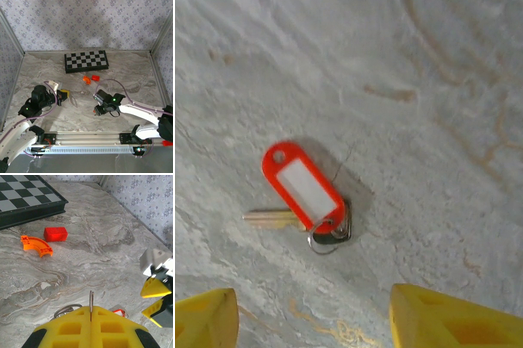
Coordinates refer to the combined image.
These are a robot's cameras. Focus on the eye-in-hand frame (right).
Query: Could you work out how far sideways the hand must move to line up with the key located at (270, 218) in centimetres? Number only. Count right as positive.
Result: -2.0
